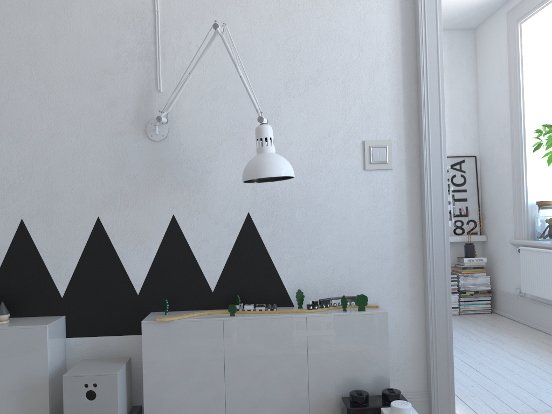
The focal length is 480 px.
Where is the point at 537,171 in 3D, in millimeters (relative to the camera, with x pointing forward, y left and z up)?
(4190, -2294, 349)

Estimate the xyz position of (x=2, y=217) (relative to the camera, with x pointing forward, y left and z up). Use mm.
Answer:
(2001, 1143, -28)

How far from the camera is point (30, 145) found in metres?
2.01

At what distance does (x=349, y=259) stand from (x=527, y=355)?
205 cm

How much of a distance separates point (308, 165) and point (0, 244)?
4.38 feet

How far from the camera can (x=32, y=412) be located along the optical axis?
1.83 meters

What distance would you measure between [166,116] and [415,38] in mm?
1138

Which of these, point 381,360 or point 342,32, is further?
point 342,32

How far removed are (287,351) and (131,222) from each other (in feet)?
2.77

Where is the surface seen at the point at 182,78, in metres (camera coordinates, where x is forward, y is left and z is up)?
(2.05, 0.40, 0.57)

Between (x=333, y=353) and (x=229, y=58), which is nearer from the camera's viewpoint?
(x=333, y=353)

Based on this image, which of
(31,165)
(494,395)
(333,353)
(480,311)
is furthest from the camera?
(480,311)

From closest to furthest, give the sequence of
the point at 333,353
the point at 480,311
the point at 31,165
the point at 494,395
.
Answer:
the point at 333,353, the point at 31,165, the point at 494,395, the point at 480,311

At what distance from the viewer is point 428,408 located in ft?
6.77

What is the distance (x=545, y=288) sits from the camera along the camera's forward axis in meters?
3.83

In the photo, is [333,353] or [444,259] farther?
[444,259]

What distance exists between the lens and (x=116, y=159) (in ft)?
6.66

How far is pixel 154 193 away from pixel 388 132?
41.1 inches

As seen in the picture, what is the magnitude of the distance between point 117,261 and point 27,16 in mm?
1100

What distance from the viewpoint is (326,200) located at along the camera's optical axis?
2.07 meters

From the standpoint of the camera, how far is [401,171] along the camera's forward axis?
2.09m

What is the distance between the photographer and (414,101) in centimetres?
210

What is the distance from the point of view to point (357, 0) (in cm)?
209
